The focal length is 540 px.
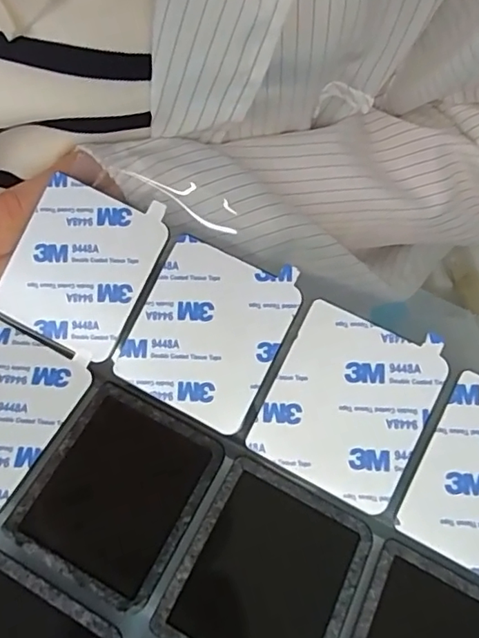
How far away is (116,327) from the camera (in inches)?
7.61

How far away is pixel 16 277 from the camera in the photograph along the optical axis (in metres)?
0.20

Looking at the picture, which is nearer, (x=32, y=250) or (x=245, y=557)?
(x=245, y=557)

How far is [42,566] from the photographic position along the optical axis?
6.49 inches

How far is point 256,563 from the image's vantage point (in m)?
0.17

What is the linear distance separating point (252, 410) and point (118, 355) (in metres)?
0.05

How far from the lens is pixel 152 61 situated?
181mm

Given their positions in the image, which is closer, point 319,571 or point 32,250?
point 319,571

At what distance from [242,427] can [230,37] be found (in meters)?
0.13

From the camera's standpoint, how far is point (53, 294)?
196 millimetres

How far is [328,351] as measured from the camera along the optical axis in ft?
0.60

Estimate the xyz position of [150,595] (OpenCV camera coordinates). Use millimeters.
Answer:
(-26, 80, 163)

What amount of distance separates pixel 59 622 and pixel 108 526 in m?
0.03

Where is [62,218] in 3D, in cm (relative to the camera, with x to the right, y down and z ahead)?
(-6.5, -3.7, 19.6)

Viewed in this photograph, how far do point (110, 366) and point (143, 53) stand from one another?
0.361 ft

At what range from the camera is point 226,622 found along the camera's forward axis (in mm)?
162

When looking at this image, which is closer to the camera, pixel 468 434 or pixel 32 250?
pixel 468 434

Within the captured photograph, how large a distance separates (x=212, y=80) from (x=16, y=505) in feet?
0.51

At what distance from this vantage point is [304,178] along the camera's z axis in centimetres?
22.9

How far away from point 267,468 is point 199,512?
25mm

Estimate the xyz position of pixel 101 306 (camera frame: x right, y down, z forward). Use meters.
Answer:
(-0.050, -0.005, 0.194)
